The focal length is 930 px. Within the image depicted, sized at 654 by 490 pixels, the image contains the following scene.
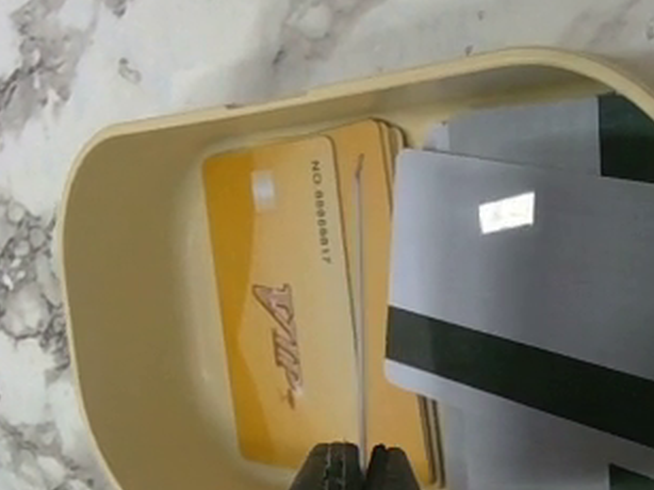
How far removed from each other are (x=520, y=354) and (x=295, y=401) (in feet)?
0.26

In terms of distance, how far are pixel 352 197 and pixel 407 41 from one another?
37 mm

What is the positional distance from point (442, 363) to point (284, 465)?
0.234 feet

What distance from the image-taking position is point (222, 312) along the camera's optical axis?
0.861 ft

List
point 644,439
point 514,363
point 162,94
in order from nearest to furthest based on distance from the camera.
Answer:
point 644,439
point 514,363
point 162,94

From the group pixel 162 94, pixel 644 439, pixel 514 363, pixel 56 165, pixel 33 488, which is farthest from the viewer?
pixel 33 488

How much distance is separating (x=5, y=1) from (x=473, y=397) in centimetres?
25.0

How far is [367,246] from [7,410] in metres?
0.25

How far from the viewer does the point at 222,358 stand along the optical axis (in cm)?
26.8

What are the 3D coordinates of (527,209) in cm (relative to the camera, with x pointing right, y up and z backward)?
(3.9, 0.7, -18.1)

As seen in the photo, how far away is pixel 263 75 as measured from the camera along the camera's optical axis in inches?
10.02

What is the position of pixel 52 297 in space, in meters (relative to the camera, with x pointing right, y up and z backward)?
(-0.103, -0.021, -0.359)

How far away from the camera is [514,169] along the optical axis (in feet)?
0.60

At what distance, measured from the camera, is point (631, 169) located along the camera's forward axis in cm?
16.4

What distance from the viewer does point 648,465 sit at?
0.545 feet

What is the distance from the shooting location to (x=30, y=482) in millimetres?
397

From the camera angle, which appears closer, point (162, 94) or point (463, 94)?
point (463, 94)

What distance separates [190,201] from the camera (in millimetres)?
265

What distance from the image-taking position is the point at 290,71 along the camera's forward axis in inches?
9.71

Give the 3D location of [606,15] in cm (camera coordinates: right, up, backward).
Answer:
(5.3, 4.3, -17.8)

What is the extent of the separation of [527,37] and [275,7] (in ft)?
0.26

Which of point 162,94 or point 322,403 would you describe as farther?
point 162,94

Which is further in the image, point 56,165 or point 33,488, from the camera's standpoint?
point 33,488
